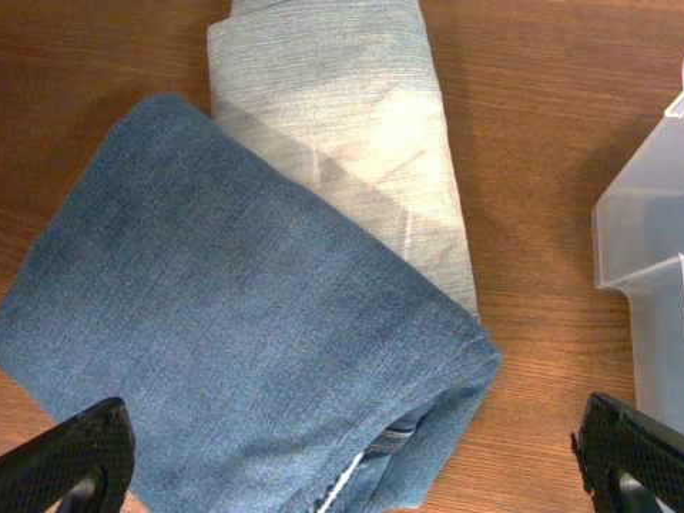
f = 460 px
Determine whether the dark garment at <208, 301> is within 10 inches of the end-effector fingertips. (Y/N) Y
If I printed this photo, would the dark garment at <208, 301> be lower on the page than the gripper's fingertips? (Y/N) N
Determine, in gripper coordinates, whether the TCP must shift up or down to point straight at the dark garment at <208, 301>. down
